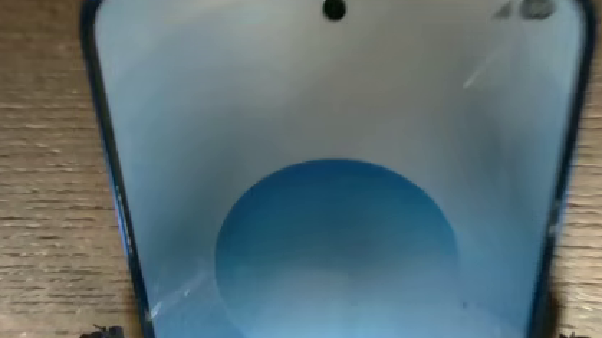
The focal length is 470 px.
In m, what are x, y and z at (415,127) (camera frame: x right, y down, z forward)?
(0.019, -0.007, 0.077)

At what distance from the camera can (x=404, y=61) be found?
0.240 feet

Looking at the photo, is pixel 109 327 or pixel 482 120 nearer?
pixel 482 120

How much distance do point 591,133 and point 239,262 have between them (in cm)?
6.9

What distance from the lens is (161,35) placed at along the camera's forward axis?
0.247 ft

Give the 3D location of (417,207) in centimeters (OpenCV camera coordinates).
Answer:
(2.1, 0.7, 8.2)

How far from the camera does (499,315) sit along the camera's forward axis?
0.089 metres

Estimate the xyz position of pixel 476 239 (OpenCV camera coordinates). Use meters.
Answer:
(0.033, 0.013, 0.083)

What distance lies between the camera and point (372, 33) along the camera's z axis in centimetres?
7.2

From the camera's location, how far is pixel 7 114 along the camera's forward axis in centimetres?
8.9

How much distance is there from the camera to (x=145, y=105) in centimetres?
8.0

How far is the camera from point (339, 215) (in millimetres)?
84

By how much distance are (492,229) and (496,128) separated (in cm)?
1.9

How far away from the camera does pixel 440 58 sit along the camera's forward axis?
0.237 feet

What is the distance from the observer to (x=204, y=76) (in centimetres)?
7.7

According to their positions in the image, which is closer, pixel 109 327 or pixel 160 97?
pixel 160 97

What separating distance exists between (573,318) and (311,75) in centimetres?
7.4

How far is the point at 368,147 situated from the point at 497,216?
0.027 m

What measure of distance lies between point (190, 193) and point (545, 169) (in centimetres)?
6.3
